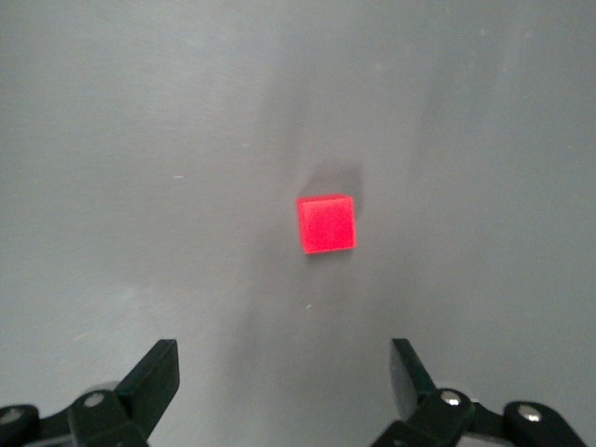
Operator: Check whether the camera can see a red cube.
Robot: yes
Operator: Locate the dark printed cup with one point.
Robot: I can't see the dark printed cup here.
Operator: The spot at pixel (332, 340) — depth? Roughly is fine.
Robot: 289 millimeters
